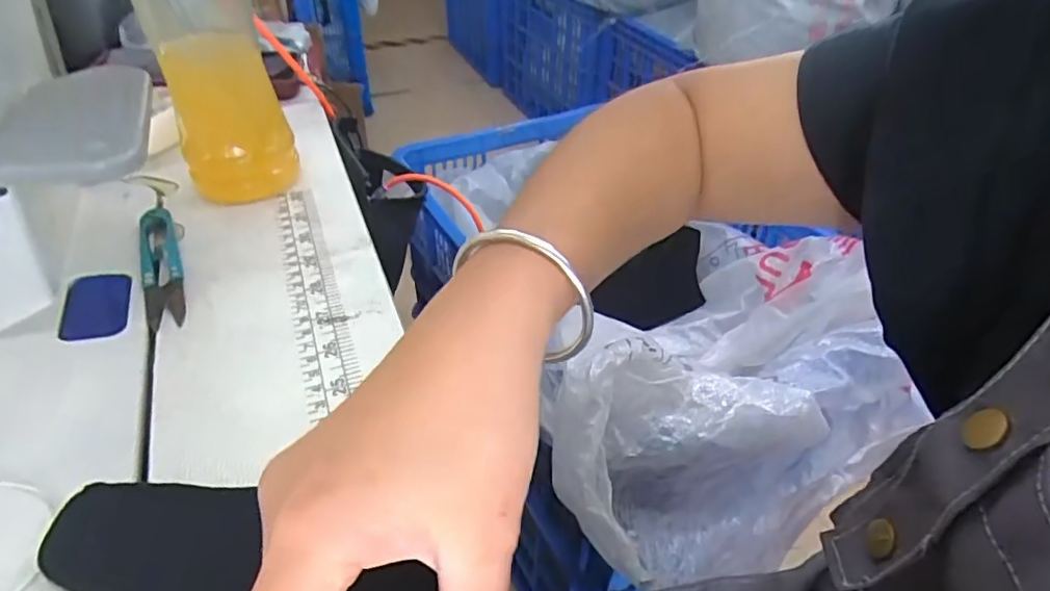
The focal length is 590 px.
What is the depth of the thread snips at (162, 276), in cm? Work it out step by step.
Edge pixels: (149, 209), (158, 329)
Actual size ≈ 6.8 cm
Size in the image = sqrt((158 - 149)^2 + (329 - 209)^2) = 120 px
Depth = focal length * actual size / size in the image = 590 * 6.8 / 120 = 33.4 cm
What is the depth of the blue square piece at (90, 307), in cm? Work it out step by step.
Edge pixels: (63, 306), (129, 306)
Actual size ≈ 3.4 cm
Size in the image = 129 - 63 = 66 px
Depth = focal length * actual size / size in the image = 590 * 3.4 / 66 = 30.4 cm
